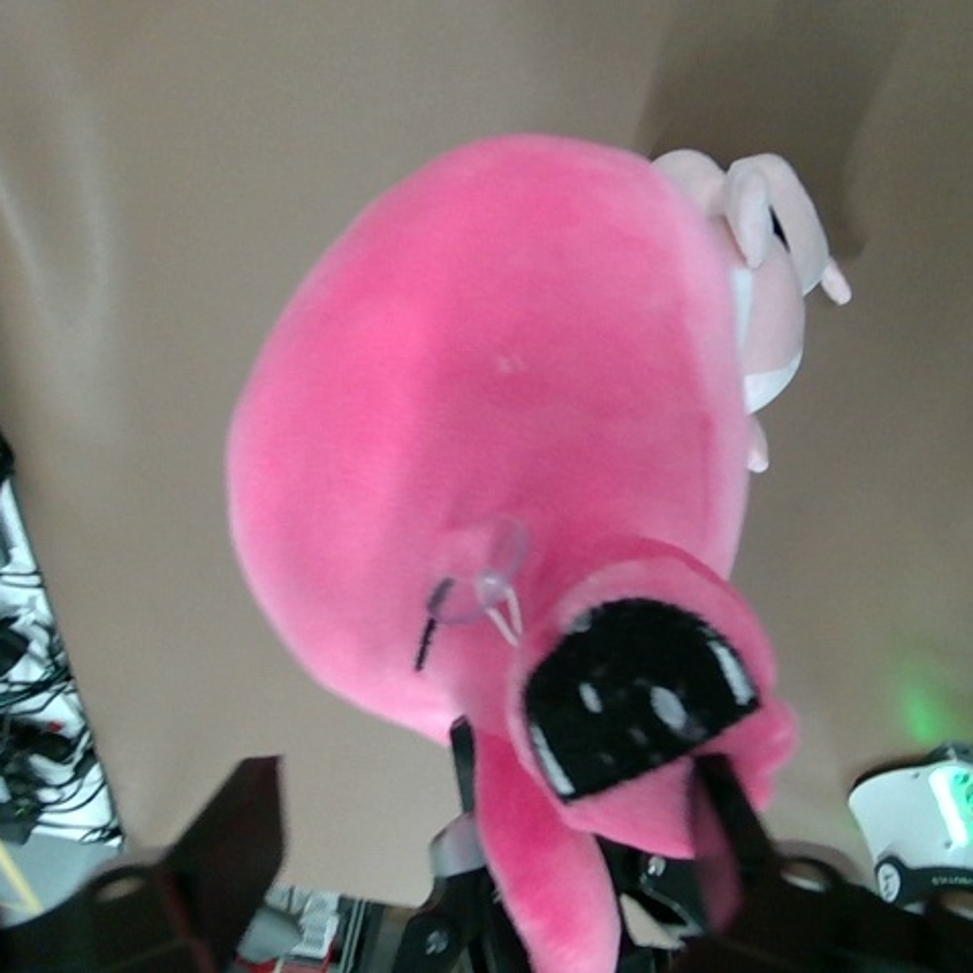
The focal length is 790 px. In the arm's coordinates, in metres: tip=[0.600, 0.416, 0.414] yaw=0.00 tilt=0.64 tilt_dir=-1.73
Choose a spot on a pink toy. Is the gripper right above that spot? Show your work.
Pink toy: at (493, 434)
Spot straight below the gripper: (494, 711)
Error right in the picture: about -0.004 m
Error up in the picture: about 0.050 m
Picture right, in the arm's axes = (cos(yaw), sin(yaw)) = (cos(0.00), sin(0.00)) = (1.000, 0.000)
Picture up, in the arm's axes = (-sin(yaw), cos(yaw)) = (0.000, 1.000)
Move = error right * picture right + error up * picture up = -0.004 * (1.000, 0.000) + 0.050 * (0.000, 1.000) = (-0.004, 0.050) m
Goal = tip + move = (0.600, 0.416) + (-0.004, 0.050) = (0.596, 0.466) m
Length of the move = sqrt((-0.004)^2 + 0.050^2) = 0.050 m
Lined up (within 0.02 m)? 0.050 >= 0.02, so no
